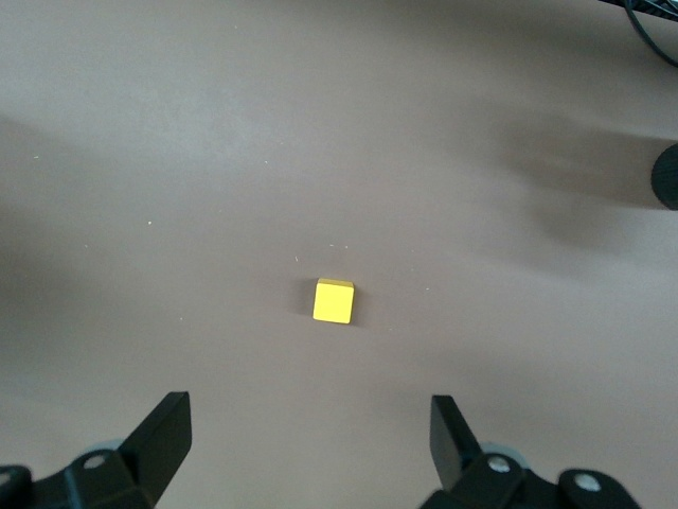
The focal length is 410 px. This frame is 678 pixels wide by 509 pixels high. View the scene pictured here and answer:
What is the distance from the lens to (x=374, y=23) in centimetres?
56.1

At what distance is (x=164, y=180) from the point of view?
58.9 cm

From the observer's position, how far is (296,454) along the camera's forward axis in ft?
2.03

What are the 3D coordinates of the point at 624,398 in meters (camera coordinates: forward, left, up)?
(0.595, -0.414, -0.208)

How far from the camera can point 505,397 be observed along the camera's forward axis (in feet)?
1.97

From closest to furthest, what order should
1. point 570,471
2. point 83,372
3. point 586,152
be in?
point 570,471, point 586,152, point 83,372

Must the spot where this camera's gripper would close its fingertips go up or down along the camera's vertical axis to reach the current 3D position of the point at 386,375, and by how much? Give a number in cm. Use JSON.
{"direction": "down", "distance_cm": 11.6}

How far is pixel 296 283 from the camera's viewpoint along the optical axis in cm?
59.6

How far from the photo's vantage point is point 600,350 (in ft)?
1.94

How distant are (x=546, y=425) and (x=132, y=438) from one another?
637 mm

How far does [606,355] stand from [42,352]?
0.84 metres

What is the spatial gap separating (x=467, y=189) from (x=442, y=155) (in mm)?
60

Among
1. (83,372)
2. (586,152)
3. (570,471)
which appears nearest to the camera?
(570,471)

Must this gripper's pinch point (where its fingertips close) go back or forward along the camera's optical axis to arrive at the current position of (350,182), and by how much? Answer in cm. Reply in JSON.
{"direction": "forward", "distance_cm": 41.7}

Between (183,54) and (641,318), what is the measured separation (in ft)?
2.47

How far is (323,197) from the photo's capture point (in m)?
0.58

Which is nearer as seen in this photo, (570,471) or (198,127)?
(570,471)

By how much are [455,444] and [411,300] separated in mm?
481

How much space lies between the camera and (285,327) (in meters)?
0.60

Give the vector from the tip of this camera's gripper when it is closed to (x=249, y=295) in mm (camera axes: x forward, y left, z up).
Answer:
(435, 124, 3)

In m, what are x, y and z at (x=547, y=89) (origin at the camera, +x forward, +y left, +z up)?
(0.561, -0.283, 0.230)

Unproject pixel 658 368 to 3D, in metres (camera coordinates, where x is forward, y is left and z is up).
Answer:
(0.589, -0.460, -0.163)

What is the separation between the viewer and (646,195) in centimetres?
56.9

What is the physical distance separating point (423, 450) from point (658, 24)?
2.224 feet

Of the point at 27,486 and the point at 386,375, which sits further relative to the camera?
the point at 386,375

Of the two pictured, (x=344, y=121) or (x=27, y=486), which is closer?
(x=27, y=486)

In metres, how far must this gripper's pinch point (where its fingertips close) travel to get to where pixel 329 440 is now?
0.50
